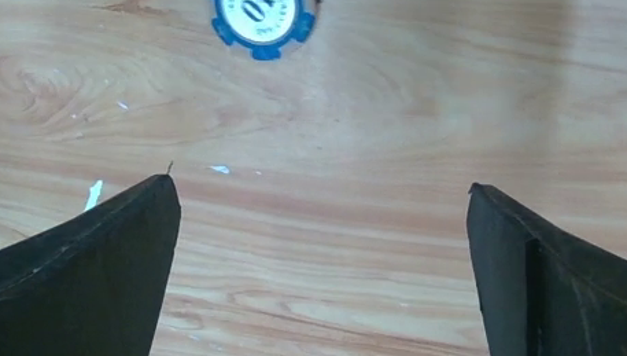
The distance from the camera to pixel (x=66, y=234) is 4 inches.
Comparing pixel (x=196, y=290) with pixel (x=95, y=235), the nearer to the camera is pixel (x=95, y=235).
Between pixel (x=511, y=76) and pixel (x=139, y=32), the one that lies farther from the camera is pixel (x=139, y=32).
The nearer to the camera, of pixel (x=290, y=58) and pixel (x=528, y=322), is pixel (x=528, y=322).
